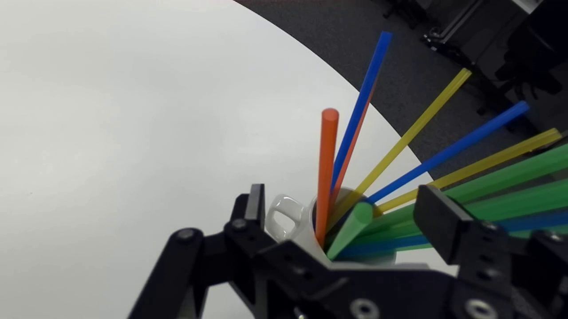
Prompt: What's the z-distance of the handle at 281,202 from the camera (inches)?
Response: 11.0 in.

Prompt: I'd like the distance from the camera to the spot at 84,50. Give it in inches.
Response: 15.7 in.

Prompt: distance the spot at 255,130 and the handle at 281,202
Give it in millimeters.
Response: 183 mm.

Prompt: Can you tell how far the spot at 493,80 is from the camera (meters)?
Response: 3.046 m.

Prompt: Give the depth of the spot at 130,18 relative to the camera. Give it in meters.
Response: 0.469 m.

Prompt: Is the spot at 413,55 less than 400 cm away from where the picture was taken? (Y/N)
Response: Y.

